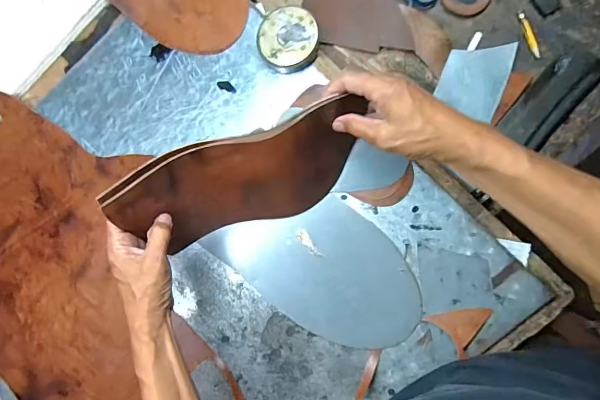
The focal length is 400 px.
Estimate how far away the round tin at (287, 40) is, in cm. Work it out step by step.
Edge pixels: (287, 6), (287, 73)
Real span ≈ 8.7 cm
Span in pixels = 73 − 6 = 67 px
Depth = focal length × real span / span in pixels = 400 × 8.7 / 67 = 51.9 cm
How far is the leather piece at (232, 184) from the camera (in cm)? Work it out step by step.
Edge pixels: (97, 202), (368, 110)
Real span ≈ 32.2 cm
Span in pixels = √((368 − 97)² + (202 − 110)²) = 286 px
Depth = focal length × real span / span in pixels = 400 × 32.2 / 286 = 45.0 cm
